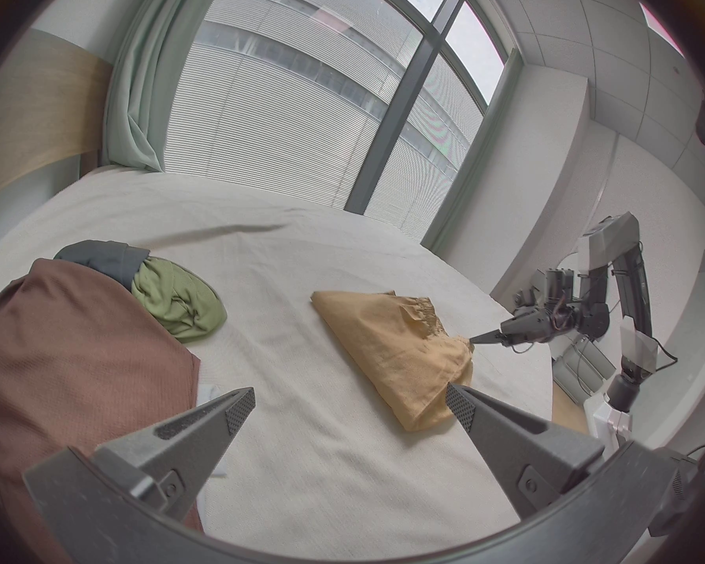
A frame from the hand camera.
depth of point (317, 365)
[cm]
24.9
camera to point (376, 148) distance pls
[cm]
131.9
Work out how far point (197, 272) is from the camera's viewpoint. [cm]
28.2
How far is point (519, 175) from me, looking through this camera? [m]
1.462
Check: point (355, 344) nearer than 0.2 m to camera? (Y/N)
N.
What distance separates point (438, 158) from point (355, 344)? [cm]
193.5
